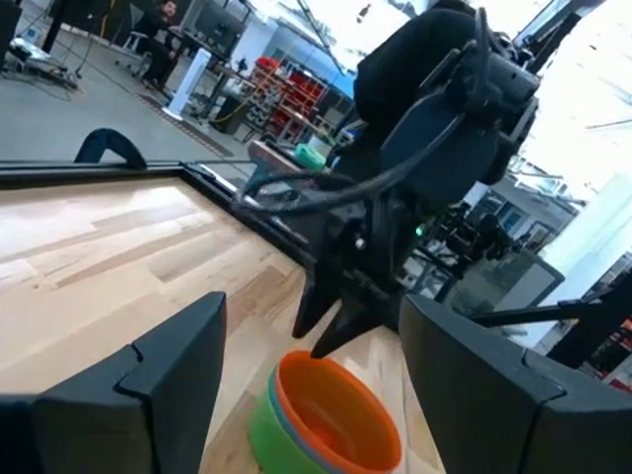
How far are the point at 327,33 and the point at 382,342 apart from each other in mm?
5062

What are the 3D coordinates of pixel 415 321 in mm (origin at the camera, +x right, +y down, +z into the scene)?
(22, 19, 97)

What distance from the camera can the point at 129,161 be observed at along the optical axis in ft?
2.144

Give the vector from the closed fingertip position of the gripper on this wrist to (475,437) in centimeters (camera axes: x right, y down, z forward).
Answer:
(2.6, 1.4, -3.5)

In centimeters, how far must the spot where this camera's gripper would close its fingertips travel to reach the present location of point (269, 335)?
41.2

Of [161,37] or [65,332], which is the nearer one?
[65,332]

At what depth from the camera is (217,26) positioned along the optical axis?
4.969 meters

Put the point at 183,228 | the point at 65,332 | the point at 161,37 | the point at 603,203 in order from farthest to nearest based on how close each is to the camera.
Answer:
the point at 161,37
the point at 603,203
the point at 183,228
the point at 65,332

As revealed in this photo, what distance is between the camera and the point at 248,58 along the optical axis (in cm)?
506.5

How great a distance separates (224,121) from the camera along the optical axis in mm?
5220

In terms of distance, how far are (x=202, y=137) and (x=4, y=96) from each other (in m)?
2.162

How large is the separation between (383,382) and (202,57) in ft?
16.422

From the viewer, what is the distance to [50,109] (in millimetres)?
3329

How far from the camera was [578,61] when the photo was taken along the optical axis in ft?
13.805

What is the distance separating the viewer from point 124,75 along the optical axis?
17.078ft

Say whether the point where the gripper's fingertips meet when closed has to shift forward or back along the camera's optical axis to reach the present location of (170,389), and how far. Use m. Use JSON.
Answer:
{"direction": "back", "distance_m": 0.044}

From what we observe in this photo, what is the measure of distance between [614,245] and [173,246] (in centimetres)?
470.1

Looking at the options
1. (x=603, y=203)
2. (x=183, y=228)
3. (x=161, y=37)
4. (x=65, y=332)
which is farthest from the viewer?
(x=161, y=37)

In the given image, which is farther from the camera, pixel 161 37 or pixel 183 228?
pixel 161 37

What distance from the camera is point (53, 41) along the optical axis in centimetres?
406.8

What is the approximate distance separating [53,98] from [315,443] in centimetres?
424.9

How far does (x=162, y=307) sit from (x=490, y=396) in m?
0.400

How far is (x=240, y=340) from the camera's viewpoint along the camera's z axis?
456 millimetres

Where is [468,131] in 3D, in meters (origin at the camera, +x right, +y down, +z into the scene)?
(0.095, -0.067, 0.276)

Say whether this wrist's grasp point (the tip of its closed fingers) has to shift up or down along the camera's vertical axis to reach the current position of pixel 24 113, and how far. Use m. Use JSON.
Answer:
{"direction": "up", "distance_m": 0.928}

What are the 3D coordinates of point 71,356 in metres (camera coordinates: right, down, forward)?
(-0.181, 0.088, 0.299)

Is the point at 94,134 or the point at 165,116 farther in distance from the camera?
the point at 165,116
